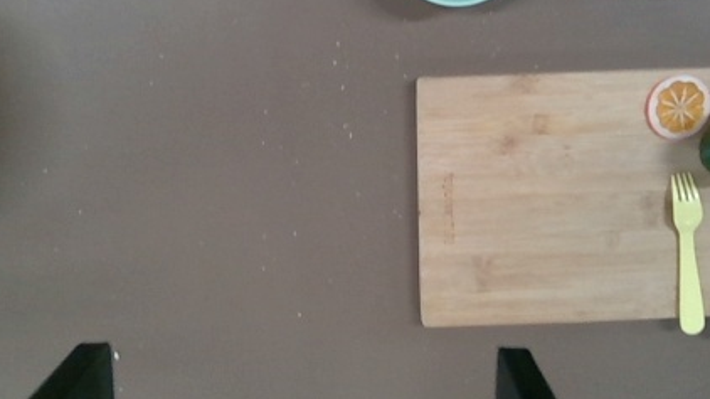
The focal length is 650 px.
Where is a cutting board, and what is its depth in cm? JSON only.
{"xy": [545, 169], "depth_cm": 59.3}
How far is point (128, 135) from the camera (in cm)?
60.5
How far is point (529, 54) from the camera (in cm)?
58.9
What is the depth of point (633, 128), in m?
0.585
